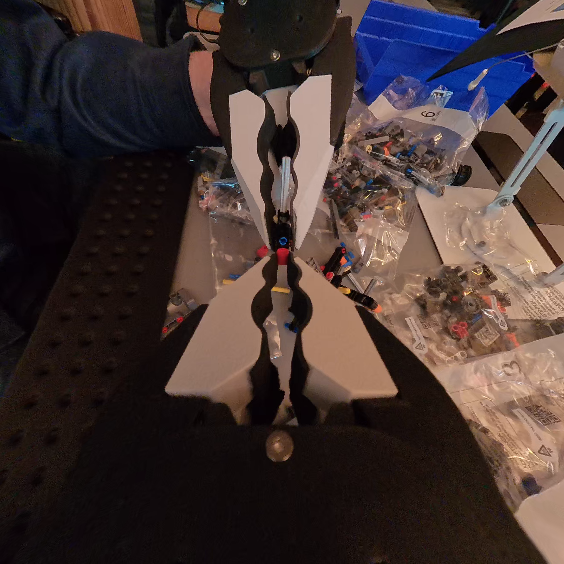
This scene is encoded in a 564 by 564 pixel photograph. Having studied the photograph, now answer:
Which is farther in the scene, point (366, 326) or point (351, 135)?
point (351, 135)

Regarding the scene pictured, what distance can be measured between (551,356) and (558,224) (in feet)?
0.950

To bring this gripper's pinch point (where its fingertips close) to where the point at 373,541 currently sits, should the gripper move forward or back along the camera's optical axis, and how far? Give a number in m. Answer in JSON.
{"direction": "back", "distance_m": 0.114}

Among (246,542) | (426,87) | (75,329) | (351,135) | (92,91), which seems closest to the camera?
(246,542)

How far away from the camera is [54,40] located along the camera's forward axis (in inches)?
9.50

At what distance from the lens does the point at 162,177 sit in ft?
0.939

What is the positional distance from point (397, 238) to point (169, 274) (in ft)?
0.910

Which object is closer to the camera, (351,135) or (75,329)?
(75,329)

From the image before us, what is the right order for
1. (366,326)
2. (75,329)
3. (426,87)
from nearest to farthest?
(366,326)
(75,329)
(426,87)

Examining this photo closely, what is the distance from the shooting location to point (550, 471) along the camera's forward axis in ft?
0.619

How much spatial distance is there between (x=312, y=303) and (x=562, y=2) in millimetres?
493

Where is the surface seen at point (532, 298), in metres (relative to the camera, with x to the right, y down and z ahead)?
(0.284, 0.018, 0.268)

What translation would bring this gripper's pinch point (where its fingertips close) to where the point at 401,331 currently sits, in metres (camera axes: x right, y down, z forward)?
(0.126, 0.067, 0.098)

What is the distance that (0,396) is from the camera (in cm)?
27.0

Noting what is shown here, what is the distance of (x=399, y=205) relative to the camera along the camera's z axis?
33.5cm

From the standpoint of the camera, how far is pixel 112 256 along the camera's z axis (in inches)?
9.02

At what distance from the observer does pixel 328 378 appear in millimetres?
67

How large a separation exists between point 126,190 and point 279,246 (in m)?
0.231

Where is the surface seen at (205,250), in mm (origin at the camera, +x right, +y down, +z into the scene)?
(-87, -36, 269)

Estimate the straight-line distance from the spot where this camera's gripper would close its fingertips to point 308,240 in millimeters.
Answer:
150

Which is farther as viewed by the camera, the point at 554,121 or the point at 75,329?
the point at 554,121

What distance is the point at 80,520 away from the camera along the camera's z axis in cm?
4.0

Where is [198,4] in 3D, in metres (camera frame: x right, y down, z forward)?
(-0.186, -0.616, 0.526)

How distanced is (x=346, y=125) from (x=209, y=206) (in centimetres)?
29.6

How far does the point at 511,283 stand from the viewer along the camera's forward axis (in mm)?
279

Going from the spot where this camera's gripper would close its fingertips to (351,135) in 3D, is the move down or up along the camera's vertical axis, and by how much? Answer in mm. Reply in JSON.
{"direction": "up", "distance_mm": 225}

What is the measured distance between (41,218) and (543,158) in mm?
900
